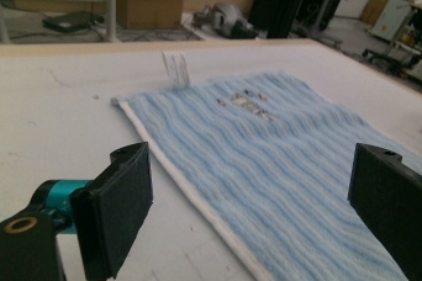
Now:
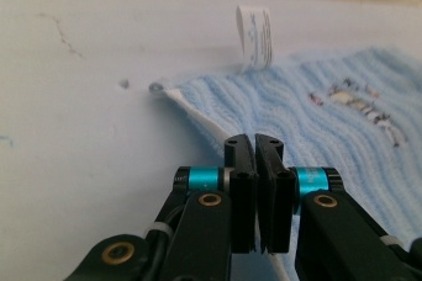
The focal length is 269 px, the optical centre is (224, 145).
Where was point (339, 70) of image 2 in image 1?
[241, 85]
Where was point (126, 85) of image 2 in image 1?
[97, 98]
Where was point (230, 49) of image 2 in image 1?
[163, 78]
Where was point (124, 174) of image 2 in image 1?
[100, 134]
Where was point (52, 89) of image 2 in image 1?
[53, 101]
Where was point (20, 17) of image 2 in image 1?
[29, 71]
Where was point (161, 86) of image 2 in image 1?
[116, 100]
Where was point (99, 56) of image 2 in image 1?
[79, 85]
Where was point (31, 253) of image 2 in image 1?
[53, 165]
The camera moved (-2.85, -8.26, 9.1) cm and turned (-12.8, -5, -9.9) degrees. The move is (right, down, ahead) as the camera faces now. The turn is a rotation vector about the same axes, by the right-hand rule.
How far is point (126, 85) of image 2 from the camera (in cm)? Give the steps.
Match in image 1: (97, 98)
Lens distortion: small
Without the rotation = (97, 98) rotated by (12.8, 5, 9.9) degrees = (132, 15)
Disparity in y = 15 − 85 = -70 px
Pixels from centre = 15 − 145 = -130 px
Depth = (focal length × move down − pixels from centre × move ahead) / disparity = (269 × (-8.26) − (-130) × 9.1) / (-70) = (-2221.94 − (-1183)) / (-70) = -1038.94 / (-70) = 14.8 cm
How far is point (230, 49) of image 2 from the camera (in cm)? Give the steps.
Match in image 1: (163, 78)
Lens distortion: small
Without the rotation = (163, 78) rotated by (12.8, 5, 9.9) degrees = (202, 2)
Disparity in y = 2 − 49 = -47 px
Pixels from centre = 2 − 145 = -143 px
Depth = (focal length × move down − pixels from centre × move ahead) / disparity = (269 × (-8.26) − (-143) × 9.1) / (-47) = (-2221.94 − (-1301.3)) / (-47) = -920.64 / (-47) = 19.6 cm
